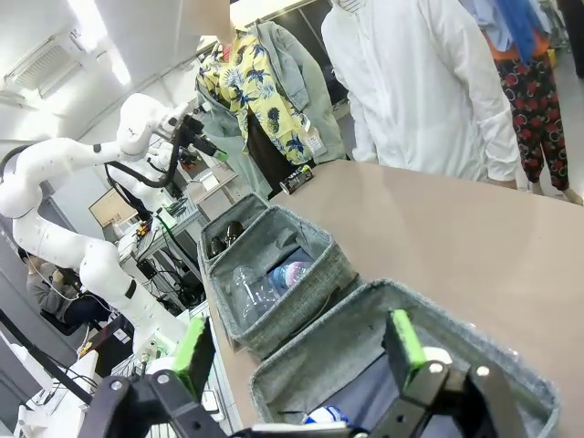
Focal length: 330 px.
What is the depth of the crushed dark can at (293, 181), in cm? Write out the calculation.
Actual size ≈ 11.7 cm
Edges: (282, 190), (310, 169)
Size in the image = √((310 - 282)² + (190 - 169)²) = 35 px
Distance from the camera = focal length · actual size / size in the image = 330 · 11.7 / 35 = 110.3 cm
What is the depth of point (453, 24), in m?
0.589
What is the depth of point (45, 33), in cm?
171.0
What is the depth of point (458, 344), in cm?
30.9
